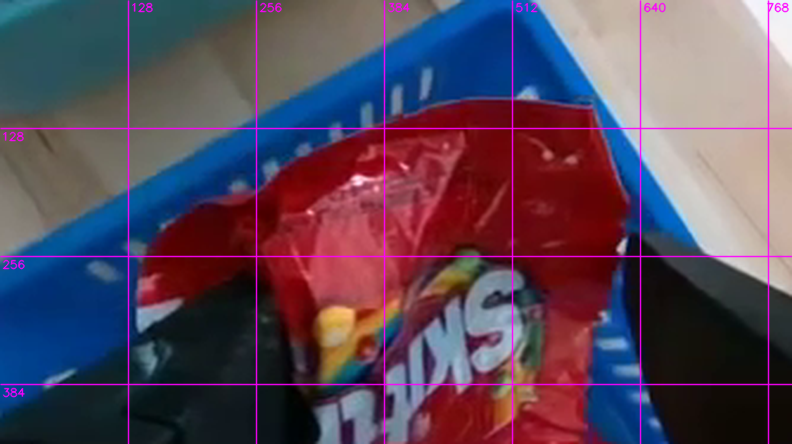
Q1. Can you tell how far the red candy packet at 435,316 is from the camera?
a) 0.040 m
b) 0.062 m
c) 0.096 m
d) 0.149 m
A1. c)

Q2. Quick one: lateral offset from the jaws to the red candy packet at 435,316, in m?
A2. 0.009 m left

